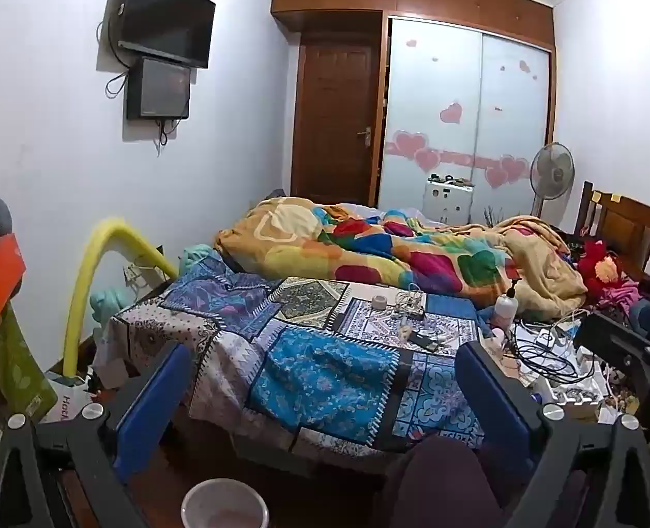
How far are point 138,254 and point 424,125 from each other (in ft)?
7.37

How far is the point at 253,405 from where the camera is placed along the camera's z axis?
56.0cm

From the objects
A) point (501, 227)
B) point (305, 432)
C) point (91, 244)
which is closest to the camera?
point (305, 432)

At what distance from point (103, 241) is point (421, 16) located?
275.1cm

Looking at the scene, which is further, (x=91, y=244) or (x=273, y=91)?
(x=273, y=91)

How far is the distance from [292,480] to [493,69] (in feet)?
9.79

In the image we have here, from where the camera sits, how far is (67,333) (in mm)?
924

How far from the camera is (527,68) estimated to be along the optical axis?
1.93 meters

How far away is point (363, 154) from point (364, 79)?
0.79 metres

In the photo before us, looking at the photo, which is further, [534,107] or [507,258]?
[534,107]

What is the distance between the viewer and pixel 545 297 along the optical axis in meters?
0.91

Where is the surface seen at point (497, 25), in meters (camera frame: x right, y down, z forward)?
(1.482, -2.016, 1.823)

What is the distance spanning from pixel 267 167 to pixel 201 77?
53.03 inches

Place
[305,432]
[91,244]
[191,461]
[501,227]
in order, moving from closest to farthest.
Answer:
1. [305,432]
2. [191,461]
3. [91,244]
4. [501,227]

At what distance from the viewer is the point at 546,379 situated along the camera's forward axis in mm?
568

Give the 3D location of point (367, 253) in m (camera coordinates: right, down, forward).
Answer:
(0.140, -0.036, 1.045)

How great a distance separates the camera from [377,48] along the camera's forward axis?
102.94 inches

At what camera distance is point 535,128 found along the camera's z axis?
6.907 ft

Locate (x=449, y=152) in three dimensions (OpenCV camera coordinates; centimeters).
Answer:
(102.2, -91.2, 235.2)

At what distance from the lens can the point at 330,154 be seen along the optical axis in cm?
315.4

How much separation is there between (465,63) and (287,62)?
1.79 metres

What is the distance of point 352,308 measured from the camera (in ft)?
2.55

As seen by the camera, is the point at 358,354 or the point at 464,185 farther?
the point at 464,185
